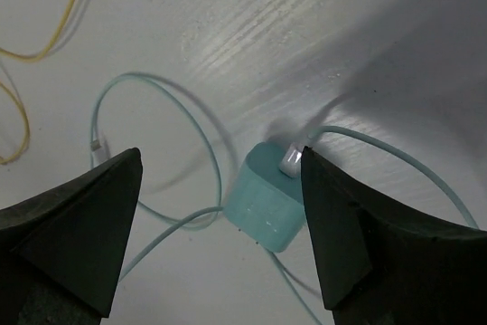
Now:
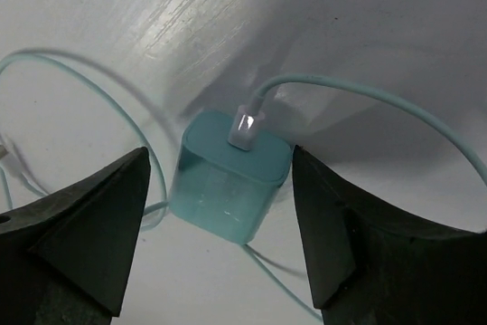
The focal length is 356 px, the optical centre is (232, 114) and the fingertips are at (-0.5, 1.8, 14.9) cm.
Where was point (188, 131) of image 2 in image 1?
[249, 155]
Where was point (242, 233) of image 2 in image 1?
[277, 243]
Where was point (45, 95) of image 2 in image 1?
[142, 108]
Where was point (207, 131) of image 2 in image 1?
[264, 157]
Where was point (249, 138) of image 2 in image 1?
[295, 169]
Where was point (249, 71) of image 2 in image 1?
[303, 118]
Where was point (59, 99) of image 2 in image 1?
[152, 112]
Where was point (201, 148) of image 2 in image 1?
[256, 169]
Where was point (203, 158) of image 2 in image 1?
[257, 177]
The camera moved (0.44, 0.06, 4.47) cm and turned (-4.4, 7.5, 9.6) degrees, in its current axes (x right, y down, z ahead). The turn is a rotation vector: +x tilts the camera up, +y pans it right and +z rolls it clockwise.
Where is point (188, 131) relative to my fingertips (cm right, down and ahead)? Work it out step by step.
Match in image 1: (249, 155)
Lens distortion: small
Without the rotation = (249, 155) rotated by (4.4, -7.5, -9.6) degrees = (207, 128)
Disparity in x = 207 - 188 = 19 px
Pixels from centre = 207 - 232 = -25 px
Depth = (focal length · move right - pixels from centre · move ahead) / disparity = (356 · 0.44 - (-25) · 4.47) / 19 = (156.64 - (-111.75)) / 19 = 268.39 / 19 = 14.1 cm
Right of the camera = (x - centre x) · depth / focal length = (188 - 232) · 14.1 / 356 = -1.7 cm
Down from the camera = (y - centre y) · depth / focal length = (131 - 114) · 14.1 / 356 = 0.7 cm
From the fingertips = (right, down, depth) - fingertips = (-1.7, 0.7, 14.1) - (-0.5, 1.8, 14.9) = (-1.2, -1.1, -0.8) cm
Is that point where the fingertips would close? maybe
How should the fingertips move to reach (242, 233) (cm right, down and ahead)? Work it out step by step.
Match in image 1: (277, 243)
Lens distortion: small
Without the rotation = (277, 243) rotated by (4.4, -7.5, -9.6) degrees = (248, 207)
Disparity in y = 207 - 233 = -26 px
Pixels from centre = 207 - 114 = 93 px
Depth = (focal length · move down - pixels from centre · move ahead) / disparity = (356 · 0.06 - 93 · 4.47) / (-26) = (21.36 - 415.71) / (-26) = -394.35 / (-26) = 15.2 cm
Right of the camera = (x - centre x) · depth / focal length = (242 - 232) · 15.2 / 356 = 0.4 cm
Down from the camera = (y - centre y) · depth / focal length = (233 - 114) · 15.2 / 356 = 5.1 cm
From the fingertips = (right, down, depth) - fingertips = (0.4, 5.1, 15.2) - (-0.5, 1.8, 14.9) = (0.9, 3.3, 0.3) cm
Is that point where the fingertips would close? no
